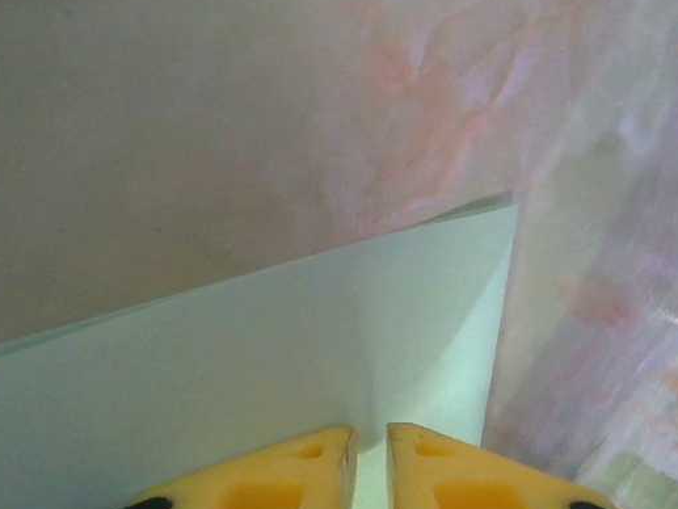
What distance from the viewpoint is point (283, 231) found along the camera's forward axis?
6.9cm

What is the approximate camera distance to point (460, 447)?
0.08m

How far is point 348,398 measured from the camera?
8.9cm

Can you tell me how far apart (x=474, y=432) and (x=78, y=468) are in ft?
0.29

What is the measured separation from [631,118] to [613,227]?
29 mm

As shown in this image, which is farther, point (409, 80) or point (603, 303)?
point (603, 303)

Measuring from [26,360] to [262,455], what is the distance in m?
0.04

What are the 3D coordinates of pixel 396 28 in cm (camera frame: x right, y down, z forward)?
(0.8, -3.1, 6.9)

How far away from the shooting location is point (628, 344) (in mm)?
171

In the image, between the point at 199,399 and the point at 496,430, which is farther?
the point at 496,430

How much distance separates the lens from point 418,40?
0.237ft

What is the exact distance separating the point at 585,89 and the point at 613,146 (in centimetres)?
2.2

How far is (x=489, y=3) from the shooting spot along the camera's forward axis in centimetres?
7.8

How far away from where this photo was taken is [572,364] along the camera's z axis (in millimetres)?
146

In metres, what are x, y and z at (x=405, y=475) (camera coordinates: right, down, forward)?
(0.009, 0.031, 0.071)

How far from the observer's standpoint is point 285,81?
0.204ft

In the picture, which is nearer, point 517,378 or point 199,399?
point 199,399
